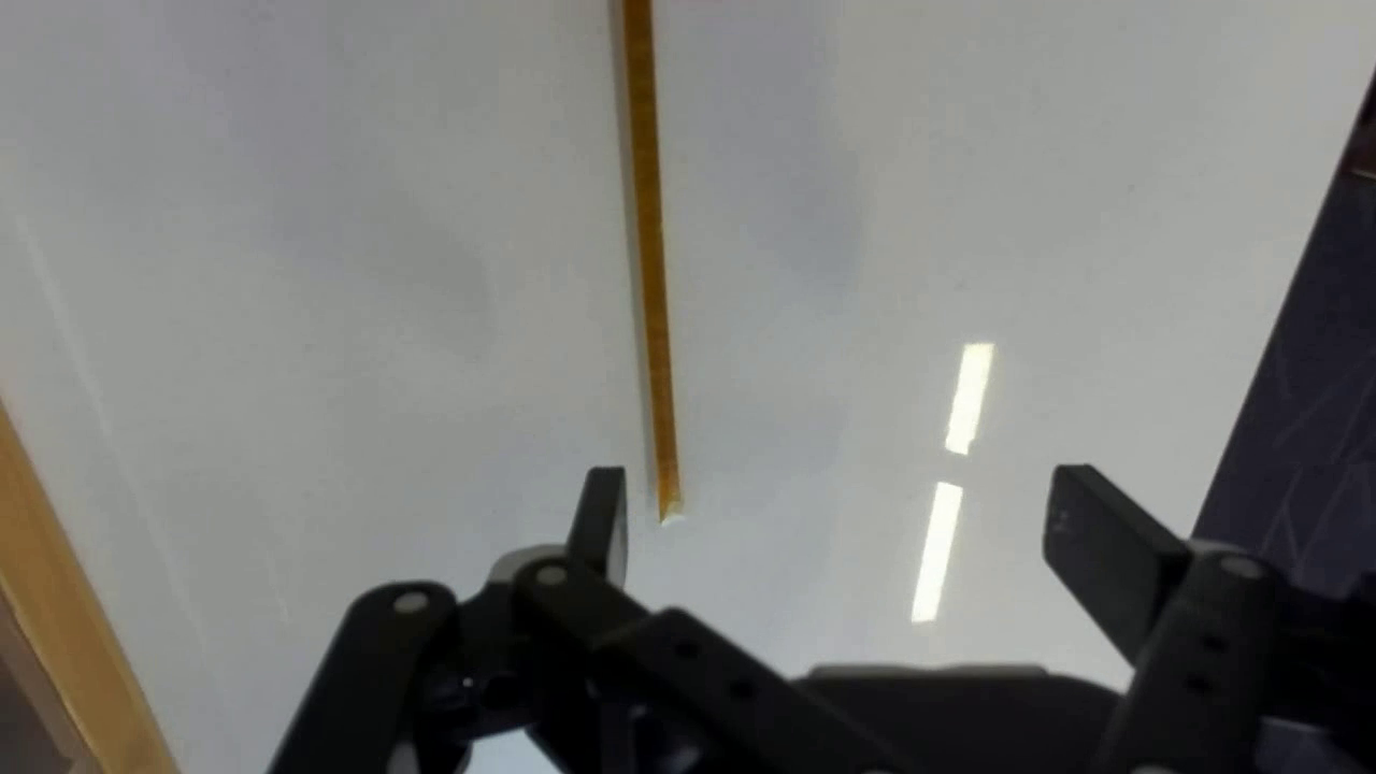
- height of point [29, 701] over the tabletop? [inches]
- 1.2 in
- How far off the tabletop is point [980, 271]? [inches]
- 0.0 in
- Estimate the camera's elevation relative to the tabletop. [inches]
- 6.6 in
